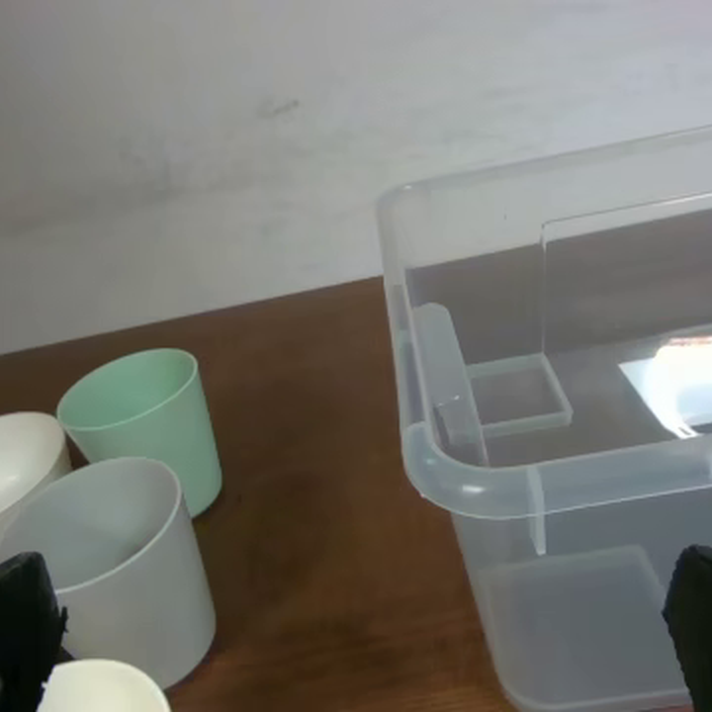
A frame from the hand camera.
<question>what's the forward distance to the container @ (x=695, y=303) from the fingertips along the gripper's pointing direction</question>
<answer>32.2 centimetres.</answer>
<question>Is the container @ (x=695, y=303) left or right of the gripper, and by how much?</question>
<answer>21.3 centimetres right.</answer>
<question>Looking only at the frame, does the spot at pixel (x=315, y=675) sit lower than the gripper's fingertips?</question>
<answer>Yes.</answer>
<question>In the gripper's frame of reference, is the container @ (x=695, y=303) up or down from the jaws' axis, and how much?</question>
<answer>8.1 centimetres down.</answer>
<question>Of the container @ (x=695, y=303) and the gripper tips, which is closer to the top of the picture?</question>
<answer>The container @ (x=695, y=303).</answer>
